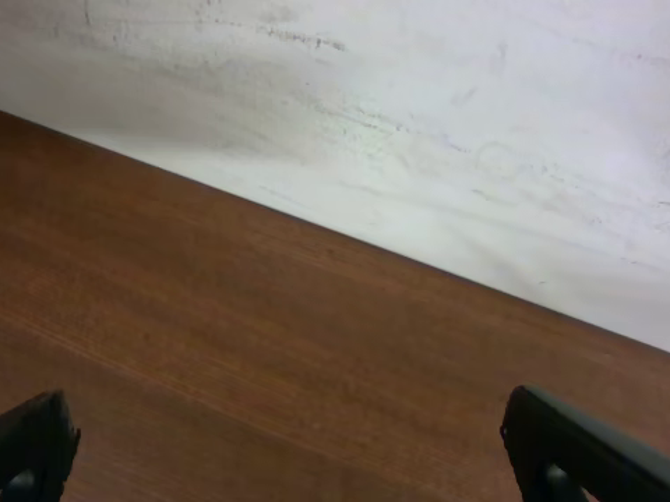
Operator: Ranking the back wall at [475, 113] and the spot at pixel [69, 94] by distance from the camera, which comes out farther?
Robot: The spot at pixel [69, 94]
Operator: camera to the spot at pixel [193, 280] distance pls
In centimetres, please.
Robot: ~32.0 cm
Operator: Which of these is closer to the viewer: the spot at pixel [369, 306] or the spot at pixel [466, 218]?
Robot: The spot at pixel [466, 218]
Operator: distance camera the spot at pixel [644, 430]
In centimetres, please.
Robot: ~32.8 cm
